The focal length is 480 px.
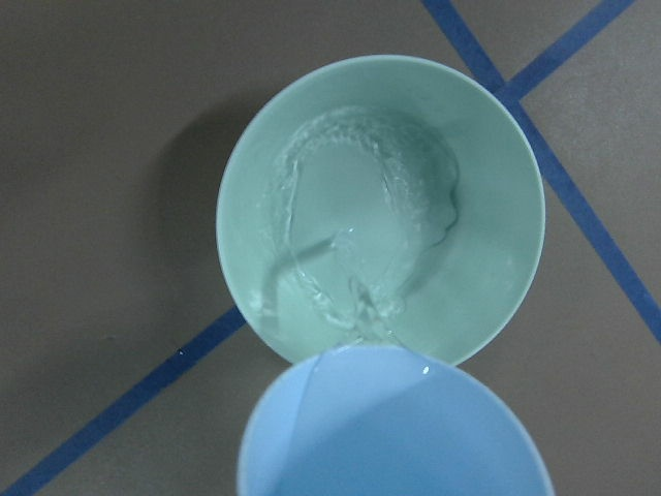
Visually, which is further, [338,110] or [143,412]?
[143,412]

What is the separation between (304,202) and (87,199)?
0.091 metres

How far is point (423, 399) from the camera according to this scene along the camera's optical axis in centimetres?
16.5

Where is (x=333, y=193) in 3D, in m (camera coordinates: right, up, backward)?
(0.001, 0.023, -0.206)

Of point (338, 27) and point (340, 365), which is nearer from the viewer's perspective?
point (340, 365)

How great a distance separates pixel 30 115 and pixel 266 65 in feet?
0.323

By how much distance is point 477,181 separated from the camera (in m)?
0.195

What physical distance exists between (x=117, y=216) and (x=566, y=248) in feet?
0.670

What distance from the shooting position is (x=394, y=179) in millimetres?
207

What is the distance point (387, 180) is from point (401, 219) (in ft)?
0.060

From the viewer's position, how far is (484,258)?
0.645 ft

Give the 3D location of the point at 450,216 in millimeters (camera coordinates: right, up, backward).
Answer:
(53, 13, -210)

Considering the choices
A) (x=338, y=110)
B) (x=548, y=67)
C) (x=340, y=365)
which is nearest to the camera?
(x=340, y=365)

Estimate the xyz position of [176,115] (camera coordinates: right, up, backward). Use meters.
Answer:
(-0.065, 0.055, -0.199)

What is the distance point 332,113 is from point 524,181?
0.079m

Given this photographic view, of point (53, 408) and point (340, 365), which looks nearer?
point (340, 365)

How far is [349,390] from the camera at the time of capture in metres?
0.162

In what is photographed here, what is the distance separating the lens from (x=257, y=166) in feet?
0.596

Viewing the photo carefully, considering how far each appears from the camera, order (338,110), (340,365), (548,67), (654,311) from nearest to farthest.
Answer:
(340,365) < (338,110) < (548,67) < (654,311)

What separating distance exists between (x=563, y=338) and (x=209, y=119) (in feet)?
0.637

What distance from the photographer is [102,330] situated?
210 mm

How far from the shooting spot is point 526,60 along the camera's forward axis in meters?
0.210

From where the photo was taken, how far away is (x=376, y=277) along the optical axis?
21.5 centimetres
